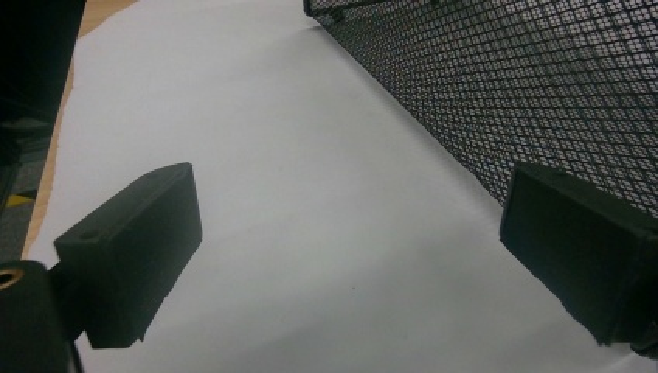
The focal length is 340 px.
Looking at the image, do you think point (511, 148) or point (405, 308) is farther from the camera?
point (511, 148)

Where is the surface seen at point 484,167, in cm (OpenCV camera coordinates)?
(8.5, -1.1, 18.4)

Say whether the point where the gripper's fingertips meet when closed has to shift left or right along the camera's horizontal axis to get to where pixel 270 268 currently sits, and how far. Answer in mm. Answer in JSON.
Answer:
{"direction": "left", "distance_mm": 30}

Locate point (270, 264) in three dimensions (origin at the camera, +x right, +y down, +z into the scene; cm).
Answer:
(-2.5, 3.4, 14.5)

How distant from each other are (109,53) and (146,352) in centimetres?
26.1

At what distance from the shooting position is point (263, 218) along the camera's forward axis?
163 millimetres

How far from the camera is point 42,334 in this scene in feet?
0.161

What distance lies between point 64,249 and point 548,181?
98 mm

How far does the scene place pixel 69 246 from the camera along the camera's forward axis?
63 mm

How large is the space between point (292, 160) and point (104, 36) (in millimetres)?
247

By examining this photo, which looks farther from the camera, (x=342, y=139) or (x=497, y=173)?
(x=342, y=139)

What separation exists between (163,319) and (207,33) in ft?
0.879

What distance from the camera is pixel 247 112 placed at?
222mm

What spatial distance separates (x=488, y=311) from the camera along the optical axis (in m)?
0.132

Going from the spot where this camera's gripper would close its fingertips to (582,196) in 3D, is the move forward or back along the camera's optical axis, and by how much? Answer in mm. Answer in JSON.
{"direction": "back", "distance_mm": 42}

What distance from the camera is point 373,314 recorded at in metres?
0.131

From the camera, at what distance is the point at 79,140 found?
20.2cm

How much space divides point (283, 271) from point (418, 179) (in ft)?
0.285

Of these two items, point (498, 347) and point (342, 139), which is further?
point (342, 139)

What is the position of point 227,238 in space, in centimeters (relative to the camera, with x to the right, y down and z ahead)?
(-4.7, 2.4, 15.5)

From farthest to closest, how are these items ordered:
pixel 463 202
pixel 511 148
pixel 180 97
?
1. pixel 180 97
2. pixel 511 148
3. pixel 463 202

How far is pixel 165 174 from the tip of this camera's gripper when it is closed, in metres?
0.052

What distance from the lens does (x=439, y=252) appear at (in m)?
0.150

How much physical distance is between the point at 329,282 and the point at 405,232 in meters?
0.044

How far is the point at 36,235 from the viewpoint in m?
0.157

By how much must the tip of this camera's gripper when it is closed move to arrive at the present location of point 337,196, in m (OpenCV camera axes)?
(0.000, 0.010, 0.065)

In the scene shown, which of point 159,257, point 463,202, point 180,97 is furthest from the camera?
point 180,97
